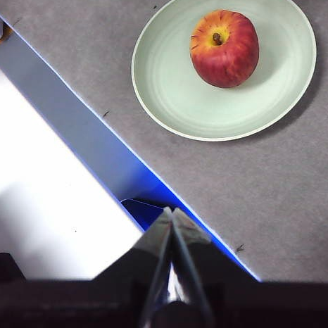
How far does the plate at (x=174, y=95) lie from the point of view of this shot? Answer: approx. 373 mm
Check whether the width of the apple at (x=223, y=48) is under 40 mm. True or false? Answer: false
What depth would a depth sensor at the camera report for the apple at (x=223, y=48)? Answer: approx. 304 mm
